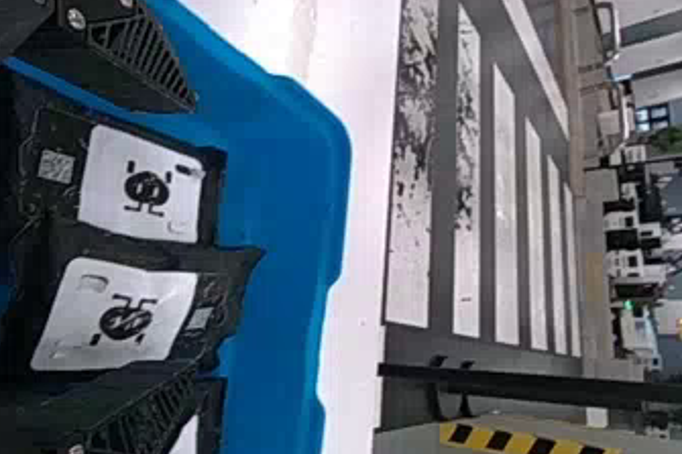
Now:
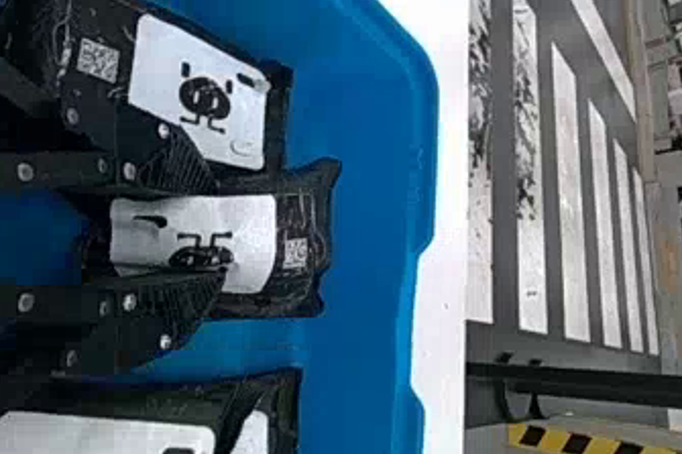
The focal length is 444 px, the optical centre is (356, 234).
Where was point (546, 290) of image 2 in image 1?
[480, 296]
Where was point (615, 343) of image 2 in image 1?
[542, 345]
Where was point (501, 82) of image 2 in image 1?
[445, 98]
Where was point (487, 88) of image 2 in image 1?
[431, 104]
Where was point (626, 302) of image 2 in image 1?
[552, 308]
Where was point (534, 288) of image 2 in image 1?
[468, 294]
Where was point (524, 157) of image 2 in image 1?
[464, 171]
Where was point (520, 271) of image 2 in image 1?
[455, 279]
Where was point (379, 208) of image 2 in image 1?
[298, 248]
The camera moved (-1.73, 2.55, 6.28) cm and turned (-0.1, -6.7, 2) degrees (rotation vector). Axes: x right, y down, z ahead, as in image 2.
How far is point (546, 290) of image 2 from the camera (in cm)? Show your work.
In image 1: (480, 296)
Lens distortion: small
Without the rotation = (480, 296) rotated by (0.1, 6.7, -2) degrees = (540, 292)
Parallax in x = 540 - 546 = -6 px, too small to triangulate
Estimated depth ≈ 265.1 cm
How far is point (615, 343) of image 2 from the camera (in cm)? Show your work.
In image 1: (542, 345)
Lens distortion: small
Without the rotation = (542, 345) rotated by (0.1, 6.7, -2) degrees = (610, 343)
Parallax in x = 610 - 615 = -5 px, too small to triangulate
Estimated depth ≈ 370.5 cm
